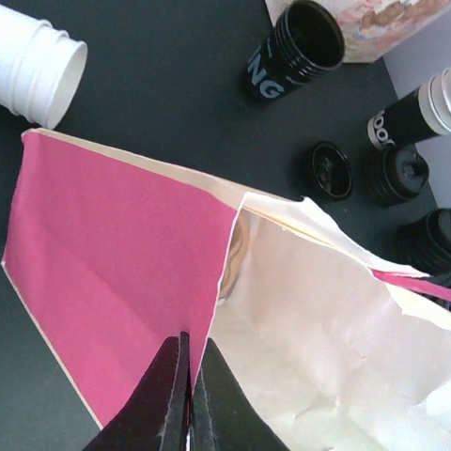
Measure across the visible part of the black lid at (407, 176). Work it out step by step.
Real span ≈ 7.6 cm
Edges: (407, 147), (407, 196)
Span in pixels = 196 - 147 = 49 px
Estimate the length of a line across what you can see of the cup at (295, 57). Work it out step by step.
Real span ≈ 7.4 cm
Edges: (268, 38), (320, 75)
Span in pixels = √((320 - 268)² + (75 - 38)²) = 64 px
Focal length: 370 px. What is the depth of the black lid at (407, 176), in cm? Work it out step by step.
Distance from the camera = focal length · real span / span in pixels = 370 · 7.6 / 49 = 57.4 cm
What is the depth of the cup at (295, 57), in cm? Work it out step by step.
Distance from the camera = focal length · real span / span in pixels = 370 · 7.4 / 64 = 42.8 cm
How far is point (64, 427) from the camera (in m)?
0.331
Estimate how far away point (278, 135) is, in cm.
51.1
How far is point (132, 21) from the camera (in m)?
0.441
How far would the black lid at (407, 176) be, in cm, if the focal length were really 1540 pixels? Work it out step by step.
Distance from the camera = focal length · real span / span in pixels = 1540 · 7.6 / 49 = 238.9 cm
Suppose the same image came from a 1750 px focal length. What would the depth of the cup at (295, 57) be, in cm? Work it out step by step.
Distance from the camera = focal length · real span / span in pixels = 1750 · 7.4 / 64 = 202.3 cm
